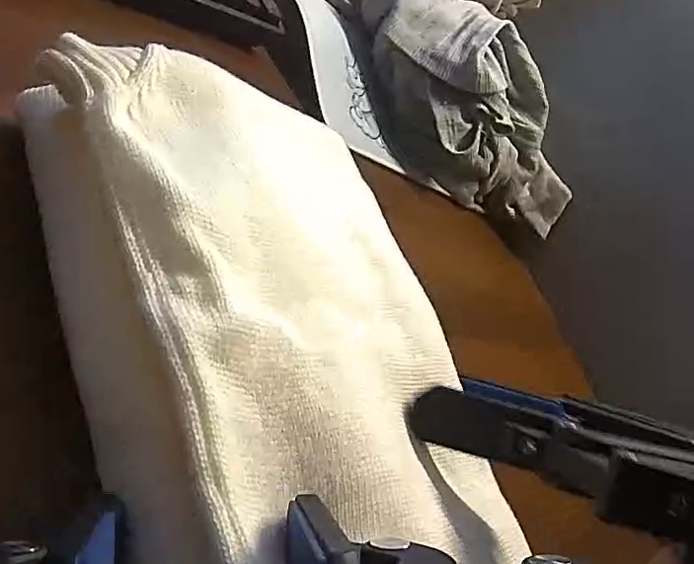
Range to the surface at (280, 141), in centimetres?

24

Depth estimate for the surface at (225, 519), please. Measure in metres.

0.14

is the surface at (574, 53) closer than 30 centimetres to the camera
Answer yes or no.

No

